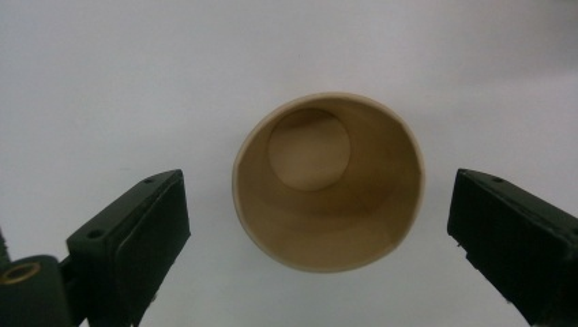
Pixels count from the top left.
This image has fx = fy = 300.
How far away does the spot at pixel (x=398, y=266) sit from the point where this was shot, in cm? Number only. Answer: 21.6
Say how far the tan paper cup located at (x=327, y=181) is from the spot at pixel (x=291, y=134). [cm] Number only. Answer: 3.9
Okay, how far behind the spot at pixel (x=102, y=12) does the spot at pixel (x=195, y=275) sit, in cm? Number only. Answer: 4.5
What is the depth value of the tan paper cup located at (x=327, y=181), in cm? Number only. Answer: 19.2
Calculate the distance from the spot at pixel (x=314, y=112) to the spot at pixel (x=246, y=131). [cm] Number only. Answer: 4.4
Farther one, the spot at pixel (x=314, y=112) or the spot at pixel (x=356, y=237)? Answer: spot at pixel (x=314, y=112)
How much distance separates the camera from the spot at pixel (x=291, y=134), in cm? Number only. Answer: 18.4
I want to know how far the spot at pixel (x=246, y=131) is from the camera. [cm] Number only. Answer: 18.6
